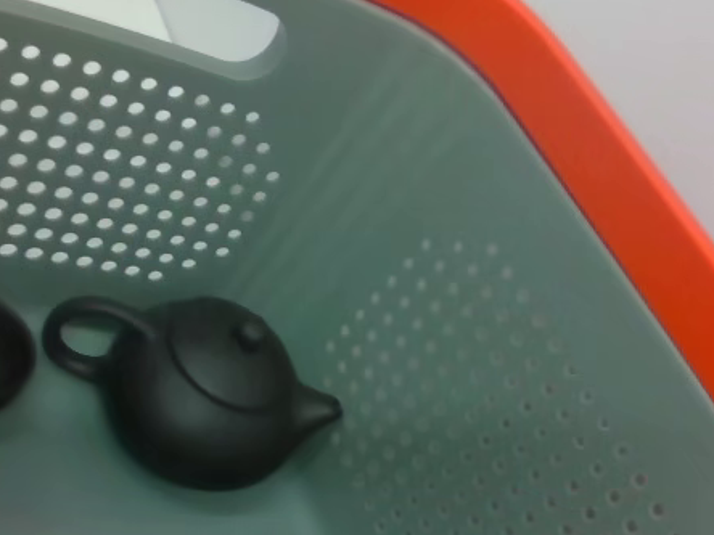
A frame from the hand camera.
- How wide is the dark teapot, so I know how far to open the claw? Answer in a sentence.
- The estimated width of the dark teapot is 85 millimetres.
- From this vantage point, how far off is the dark teapot? Answer in a sentence.
- The camera's distance to the dark teapot comes out to 352 millimetres.
